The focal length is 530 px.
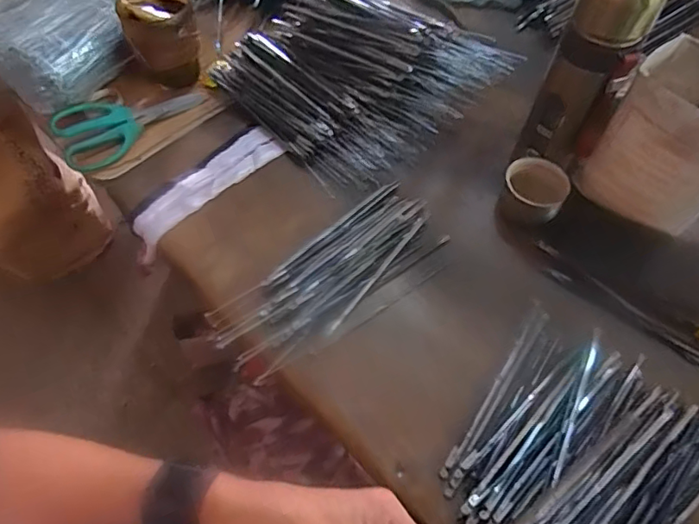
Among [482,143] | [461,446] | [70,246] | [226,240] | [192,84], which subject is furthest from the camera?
[70,246]

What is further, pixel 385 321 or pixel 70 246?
pixel 70 246

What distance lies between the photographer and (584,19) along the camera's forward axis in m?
0.444

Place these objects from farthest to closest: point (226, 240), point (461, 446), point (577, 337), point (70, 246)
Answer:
point (70, 246), point (226, 240), point (577, 337), point (461, 446)

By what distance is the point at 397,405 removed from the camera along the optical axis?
480 mm

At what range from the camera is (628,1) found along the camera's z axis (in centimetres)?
41.3

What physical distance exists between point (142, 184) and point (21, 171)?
53.8 cm

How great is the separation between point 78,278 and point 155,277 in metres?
0.202

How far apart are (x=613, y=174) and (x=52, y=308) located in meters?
1.166

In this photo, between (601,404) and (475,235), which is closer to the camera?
(601,404)

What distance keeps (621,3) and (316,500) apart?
0.424 m

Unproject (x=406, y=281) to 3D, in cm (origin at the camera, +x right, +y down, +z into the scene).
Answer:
(5.8, 1.9, 54.0)

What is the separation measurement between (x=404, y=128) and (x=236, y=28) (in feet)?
1.098

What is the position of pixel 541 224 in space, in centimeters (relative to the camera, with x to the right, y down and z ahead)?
(20.4, -4.0, 57.1)

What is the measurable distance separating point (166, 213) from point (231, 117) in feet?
0.532

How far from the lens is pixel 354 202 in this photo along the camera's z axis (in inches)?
23.14

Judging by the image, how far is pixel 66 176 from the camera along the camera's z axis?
113.4cm

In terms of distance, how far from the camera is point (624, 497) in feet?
1.379

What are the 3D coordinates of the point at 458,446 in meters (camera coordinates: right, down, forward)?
(0.091, 0.154, 0.454)

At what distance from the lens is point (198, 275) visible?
1.775 feet

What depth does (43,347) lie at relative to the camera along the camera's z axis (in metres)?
1.164

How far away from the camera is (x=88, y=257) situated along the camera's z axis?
1263 millimetres

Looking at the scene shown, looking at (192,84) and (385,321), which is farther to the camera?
(192,84)
